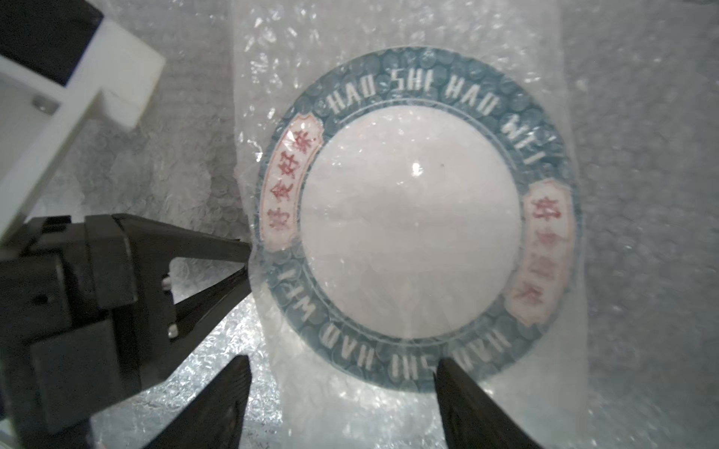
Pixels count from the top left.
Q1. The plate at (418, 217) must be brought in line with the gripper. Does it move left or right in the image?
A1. left

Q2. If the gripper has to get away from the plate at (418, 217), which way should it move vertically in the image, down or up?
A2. down

